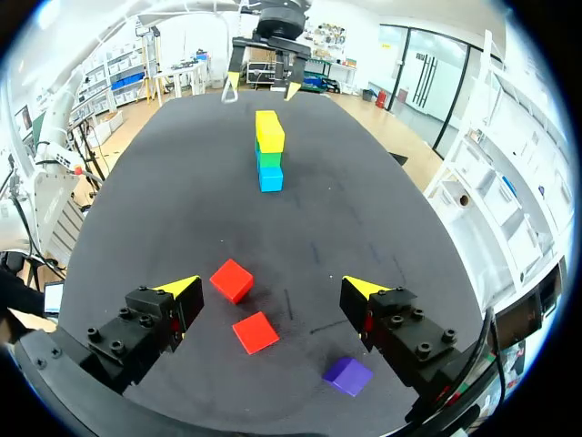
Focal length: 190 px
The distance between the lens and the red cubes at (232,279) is 6.6 in.
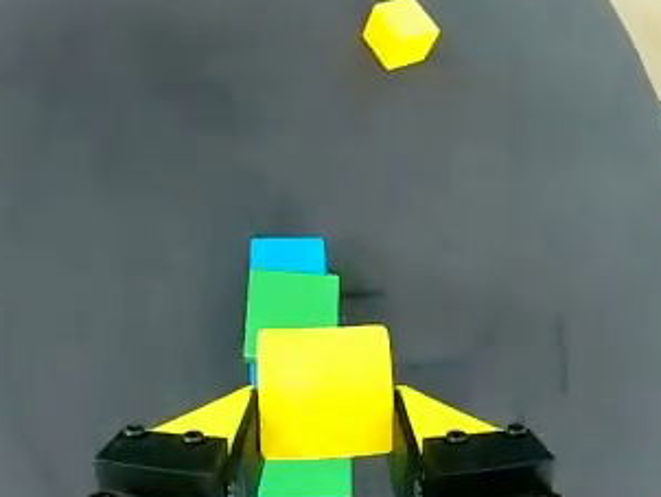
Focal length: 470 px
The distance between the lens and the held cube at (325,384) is 4.3 in.
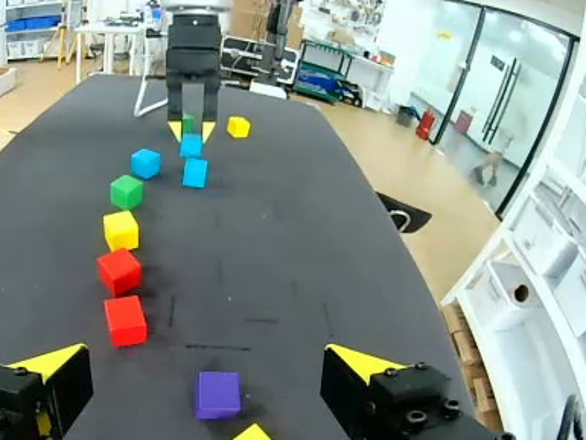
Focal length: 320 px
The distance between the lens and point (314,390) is 10.3 in.
